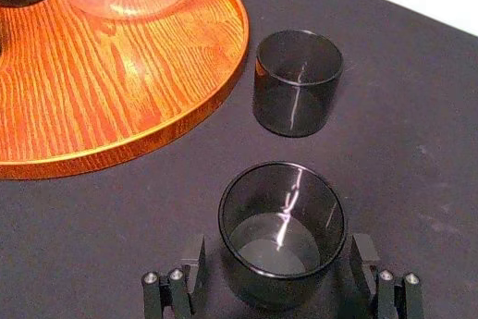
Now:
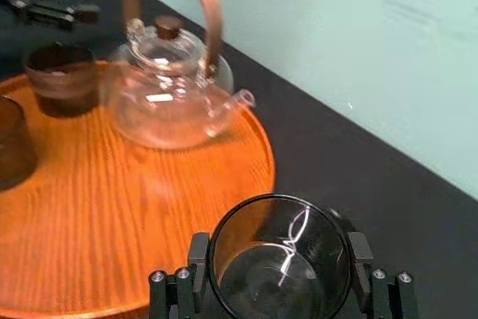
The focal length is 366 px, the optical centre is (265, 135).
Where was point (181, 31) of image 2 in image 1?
out of view
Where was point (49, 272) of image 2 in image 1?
[37, 132]
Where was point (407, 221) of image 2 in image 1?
[387, 52]
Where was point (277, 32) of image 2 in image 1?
out of view
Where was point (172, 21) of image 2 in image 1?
out of view
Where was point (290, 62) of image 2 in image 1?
out of view
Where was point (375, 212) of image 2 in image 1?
[355, 48]
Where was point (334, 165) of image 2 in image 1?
[309, 15]
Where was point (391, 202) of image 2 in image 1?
[370, 39]
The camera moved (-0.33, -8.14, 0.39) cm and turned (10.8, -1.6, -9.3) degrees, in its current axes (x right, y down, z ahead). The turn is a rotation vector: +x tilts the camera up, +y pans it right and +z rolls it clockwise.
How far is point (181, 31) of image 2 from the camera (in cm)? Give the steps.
Same point in image 1: out of view, so can't triangulate
Estimated depth ≈ 37.6 cm
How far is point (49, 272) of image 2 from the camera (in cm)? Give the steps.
Same point in image 1: (37, 132)
Lens distortion: small
Without the rotation = (37, 132) rotated by (-10.8, 1.6, 9.3) degrees = (47, 165)
Disparity in y = 165 - 272 = -107 px
Pixels from centre = 165 - 135 = 30 px
Depth = (focal length · move down - pixels from centre · move ahead) / disparity = (366 · (-8.14) - 30 · 0.39) / (-107) = (-2979.24 - 11.7) / (-107) = -2990.94 / (-107) = 28.0 cm
